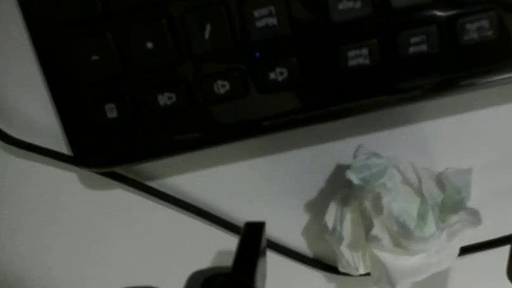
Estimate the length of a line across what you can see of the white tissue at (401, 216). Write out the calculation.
Actual span ≈ 4.5 cm
Edges: (350, 187), (458, 250)
Span in the image = √((458 - 350)² + (250 - 187)²) = 125 px
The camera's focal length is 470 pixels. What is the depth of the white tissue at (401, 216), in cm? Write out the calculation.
Depth = focal length · actual span / span in the image = 470 · 4.5 / 125 = 16.9 cm
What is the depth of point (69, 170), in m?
0.19
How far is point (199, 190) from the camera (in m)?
0.19
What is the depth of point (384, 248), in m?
0.16
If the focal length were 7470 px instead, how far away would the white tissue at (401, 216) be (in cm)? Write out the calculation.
Depth = focal length · actual span / span in the image = 7470 · 4.5 / 125 = 268.9 cm
